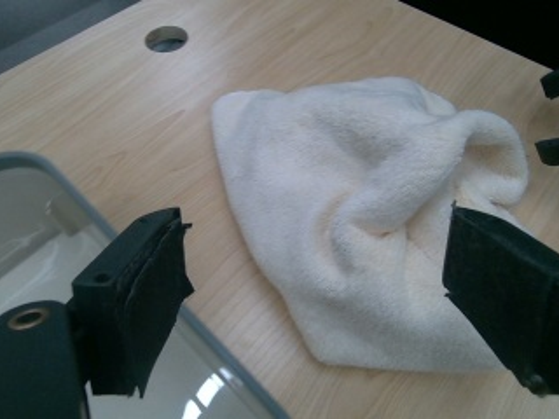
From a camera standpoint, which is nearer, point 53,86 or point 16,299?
point 16,299

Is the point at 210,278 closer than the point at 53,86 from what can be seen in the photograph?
Yes

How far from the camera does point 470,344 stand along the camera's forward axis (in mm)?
208

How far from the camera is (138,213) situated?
31.6cm

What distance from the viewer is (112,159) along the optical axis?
0.345m

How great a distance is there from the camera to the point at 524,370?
0.073 metres

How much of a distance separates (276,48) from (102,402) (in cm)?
37.7

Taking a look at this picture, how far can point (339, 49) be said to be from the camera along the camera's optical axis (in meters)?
0.428

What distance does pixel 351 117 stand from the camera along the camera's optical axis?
238 millimetres

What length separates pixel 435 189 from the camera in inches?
7.73

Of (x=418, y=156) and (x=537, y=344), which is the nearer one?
(x=537, y=344)

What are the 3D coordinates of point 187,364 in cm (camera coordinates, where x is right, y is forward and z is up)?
(-6.2, 25.5, -10.4)

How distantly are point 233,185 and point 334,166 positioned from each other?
0.087 metres

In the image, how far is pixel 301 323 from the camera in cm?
24.0

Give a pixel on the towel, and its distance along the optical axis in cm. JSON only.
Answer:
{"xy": [369, 217], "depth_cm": 20.6}

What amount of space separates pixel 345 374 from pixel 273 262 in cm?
9.0

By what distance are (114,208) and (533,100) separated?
423 mm

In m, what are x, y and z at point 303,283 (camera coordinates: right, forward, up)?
(0.014, 0.225, -0.044)
